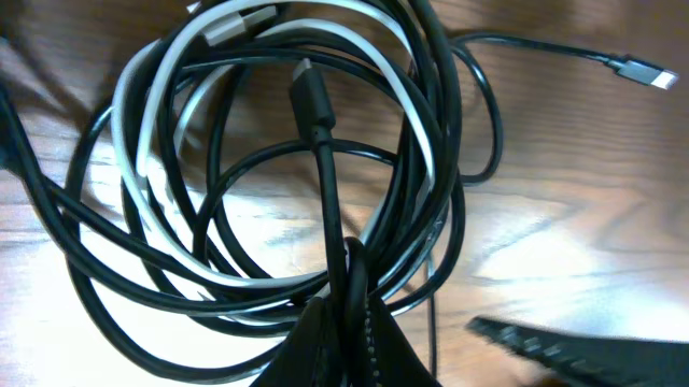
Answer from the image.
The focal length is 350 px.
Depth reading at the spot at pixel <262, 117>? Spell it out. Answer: fourteen centimetres
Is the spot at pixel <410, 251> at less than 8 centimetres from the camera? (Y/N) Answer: N
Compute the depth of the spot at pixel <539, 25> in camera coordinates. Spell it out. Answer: eighteen centimetres
